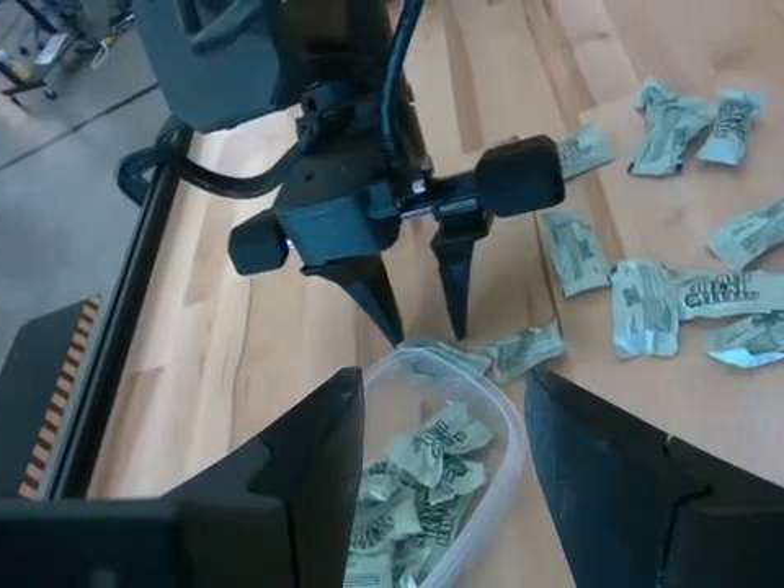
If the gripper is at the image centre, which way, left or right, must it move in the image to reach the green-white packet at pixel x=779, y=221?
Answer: right
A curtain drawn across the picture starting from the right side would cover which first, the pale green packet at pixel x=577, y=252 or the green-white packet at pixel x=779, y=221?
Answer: the green-white packet
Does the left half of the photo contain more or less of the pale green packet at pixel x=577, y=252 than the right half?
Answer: less
